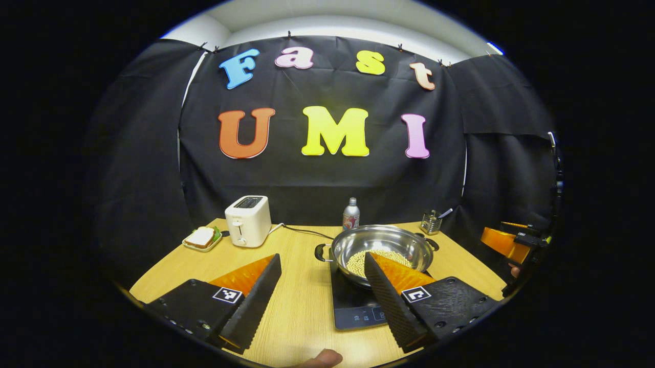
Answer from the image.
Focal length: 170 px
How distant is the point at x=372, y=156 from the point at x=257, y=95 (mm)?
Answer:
731
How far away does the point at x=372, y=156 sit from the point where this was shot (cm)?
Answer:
81.3
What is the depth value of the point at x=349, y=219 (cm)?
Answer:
56.5
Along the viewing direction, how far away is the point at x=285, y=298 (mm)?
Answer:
293
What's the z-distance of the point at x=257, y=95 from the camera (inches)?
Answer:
27.4
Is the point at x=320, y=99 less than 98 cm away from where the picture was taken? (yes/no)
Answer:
yes
